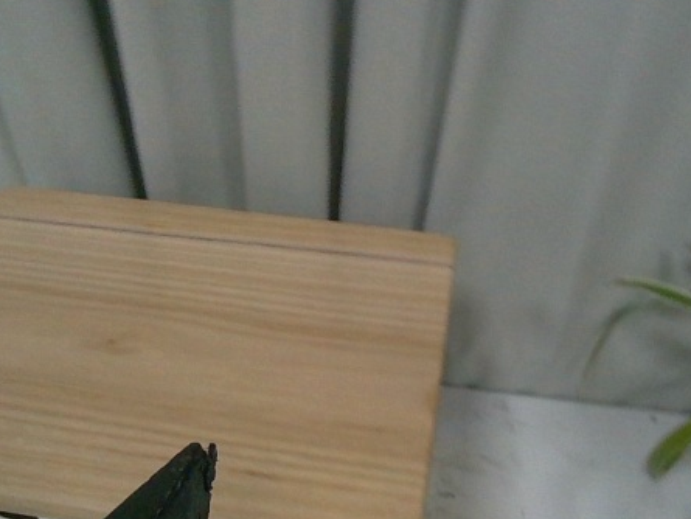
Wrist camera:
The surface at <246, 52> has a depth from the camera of 0.433 metres.
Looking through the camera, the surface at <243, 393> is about 0.296 metres away.
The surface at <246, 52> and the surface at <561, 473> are 0.419 metres apart.
